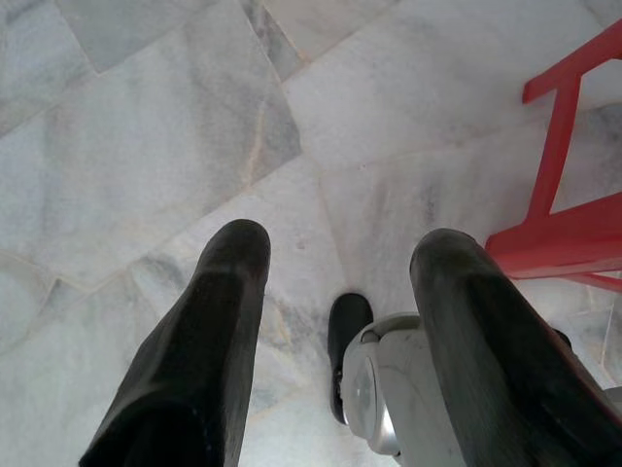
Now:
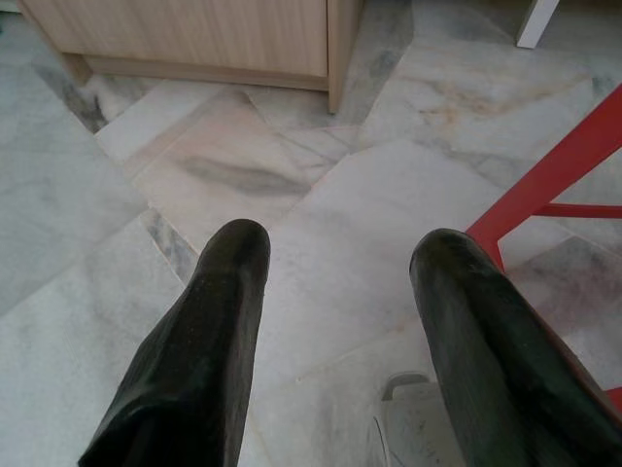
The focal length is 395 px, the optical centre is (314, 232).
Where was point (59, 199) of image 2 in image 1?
out of view
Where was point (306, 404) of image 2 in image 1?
[366, 186]
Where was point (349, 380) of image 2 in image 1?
[405, 176]
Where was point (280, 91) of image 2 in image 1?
out of view
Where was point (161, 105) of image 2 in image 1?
out of view
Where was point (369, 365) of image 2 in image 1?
[425, 167]
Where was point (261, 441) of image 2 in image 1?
[325, 206]
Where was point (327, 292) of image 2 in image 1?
[402, 99]
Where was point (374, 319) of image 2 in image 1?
[439, 131]
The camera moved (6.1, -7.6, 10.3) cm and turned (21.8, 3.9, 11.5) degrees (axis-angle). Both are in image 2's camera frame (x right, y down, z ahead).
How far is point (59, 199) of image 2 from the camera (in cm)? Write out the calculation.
Same point in image 1: out of view, so can't triangulate
Estimated depth: about 73.5 cm
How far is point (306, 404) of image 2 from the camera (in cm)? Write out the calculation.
Same point in image 1: (366, 186)
Lens distortion: small
Without the rotation = (366, 186) rotated by (-21.8, -3.9, -11.5) degrees = (345, 331)
Parallax in y = 331 - 404 = -73 px
Pixels from centre = 331 - 232 = 99 px
Depth = (focal length * move down - pixels from centre * move ahead) / parallax = (395 * (-7.6) - 99 * 10.3) / (-73) = (-3002 - 1019.7) / (-73) = -4021.7 / (-73) = 55.1 cm
